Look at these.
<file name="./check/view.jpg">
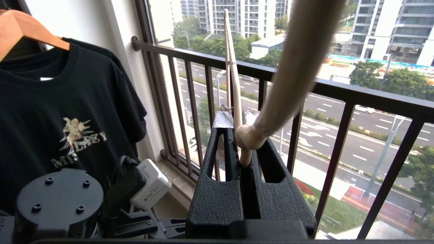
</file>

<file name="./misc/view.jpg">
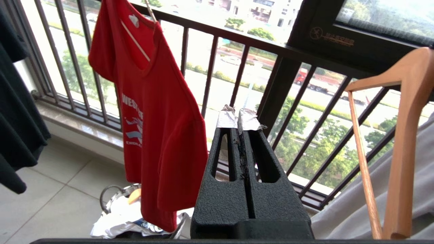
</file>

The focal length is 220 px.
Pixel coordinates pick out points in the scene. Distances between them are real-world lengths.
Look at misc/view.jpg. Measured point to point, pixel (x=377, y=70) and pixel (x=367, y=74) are 4 cm apart.
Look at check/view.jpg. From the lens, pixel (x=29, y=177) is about 48 cm away.
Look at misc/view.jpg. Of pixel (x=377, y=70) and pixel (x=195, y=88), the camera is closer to pixel (x=377, y=70).
